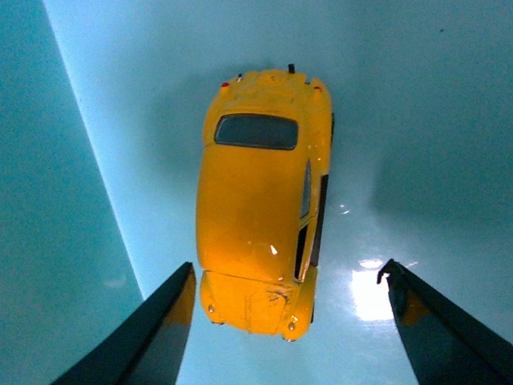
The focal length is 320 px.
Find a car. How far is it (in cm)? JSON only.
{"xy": [262, 184], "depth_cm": 9.2}
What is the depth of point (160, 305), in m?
0.078
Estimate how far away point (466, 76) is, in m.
0.109
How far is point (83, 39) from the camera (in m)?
0.144
